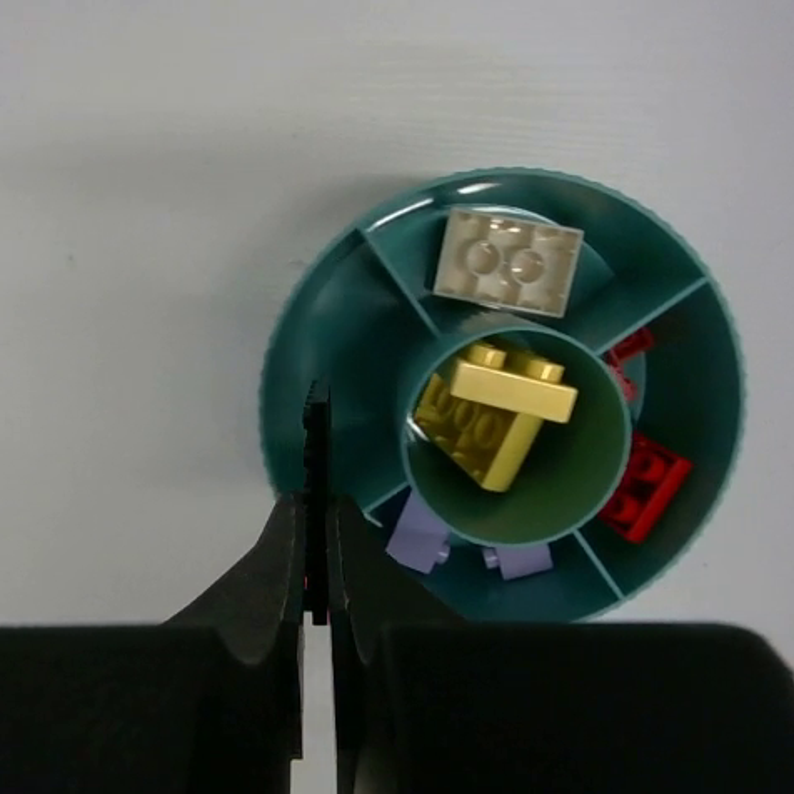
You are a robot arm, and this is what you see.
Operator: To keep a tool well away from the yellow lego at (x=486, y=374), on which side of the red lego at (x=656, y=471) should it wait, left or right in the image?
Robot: right
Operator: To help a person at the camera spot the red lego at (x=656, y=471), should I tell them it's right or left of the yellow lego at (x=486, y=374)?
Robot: right
